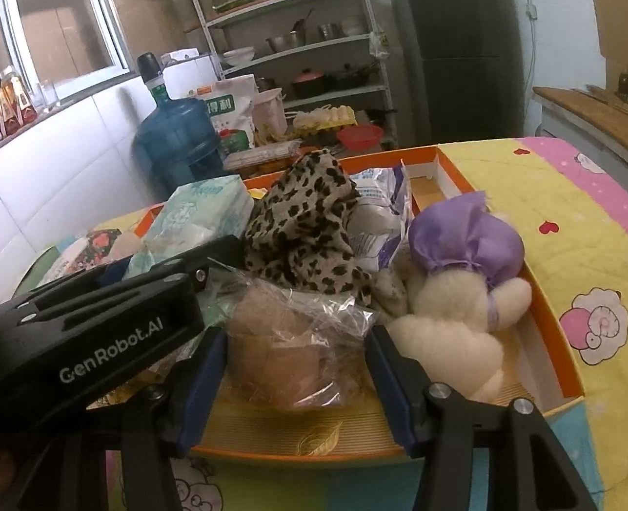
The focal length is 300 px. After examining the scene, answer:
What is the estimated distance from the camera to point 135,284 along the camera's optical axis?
3.51 inches

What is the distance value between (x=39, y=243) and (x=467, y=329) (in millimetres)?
777

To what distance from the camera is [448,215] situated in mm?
131

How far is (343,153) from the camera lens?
1.05 meters

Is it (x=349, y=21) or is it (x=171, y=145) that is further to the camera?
(x=349, y=21)

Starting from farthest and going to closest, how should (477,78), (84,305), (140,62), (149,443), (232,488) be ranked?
(477,78), (140,62), (232,488), (84,305), (149,443)

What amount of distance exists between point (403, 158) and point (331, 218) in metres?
0.15

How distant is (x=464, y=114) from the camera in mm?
1489

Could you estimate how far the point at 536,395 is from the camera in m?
0.10

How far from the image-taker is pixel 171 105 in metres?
0.81

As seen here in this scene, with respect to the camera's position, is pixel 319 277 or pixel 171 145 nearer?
pixel 319 277

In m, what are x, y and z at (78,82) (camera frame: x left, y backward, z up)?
(0.775, -0.638, 0.583)

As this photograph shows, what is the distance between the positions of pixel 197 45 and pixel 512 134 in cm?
213.6

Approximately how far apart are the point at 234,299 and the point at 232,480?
0.293ft

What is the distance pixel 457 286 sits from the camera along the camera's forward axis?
0.372 feet

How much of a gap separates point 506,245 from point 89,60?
1298 mm

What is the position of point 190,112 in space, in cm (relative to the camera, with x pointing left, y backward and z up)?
(38.7, -81.6, 45.7)

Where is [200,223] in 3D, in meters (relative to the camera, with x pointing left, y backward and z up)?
(0.056, -0.140, 0.016)

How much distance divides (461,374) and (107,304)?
0.12m

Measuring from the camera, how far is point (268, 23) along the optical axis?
1.57 m

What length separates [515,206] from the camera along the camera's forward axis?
20.2cm

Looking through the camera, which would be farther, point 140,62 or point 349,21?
point 349,21

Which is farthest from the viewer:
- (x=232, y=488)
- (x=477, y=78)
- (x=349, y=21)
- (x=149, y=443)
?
(x=349, y=21)
